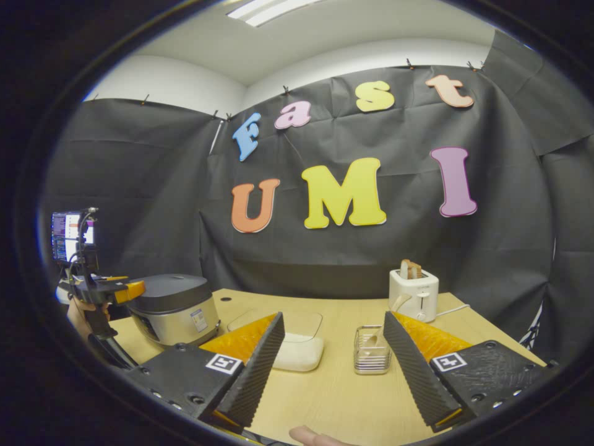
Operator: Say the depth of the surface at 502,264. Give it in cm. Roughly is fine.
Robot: 46 cm.
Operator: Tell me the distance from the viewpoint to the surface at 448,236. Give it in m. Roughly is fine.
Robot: 0.60 m.
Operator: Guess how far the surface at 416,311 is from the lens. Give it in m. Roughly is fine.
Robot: 0.44 m.
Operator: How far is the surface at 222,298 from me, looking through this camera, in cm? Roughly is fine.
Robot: 88 cm.
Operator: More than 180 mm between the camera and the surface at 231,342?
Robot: No.
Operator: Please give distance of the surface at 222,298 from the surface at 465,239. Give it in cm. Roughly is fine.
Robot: 110 cm.
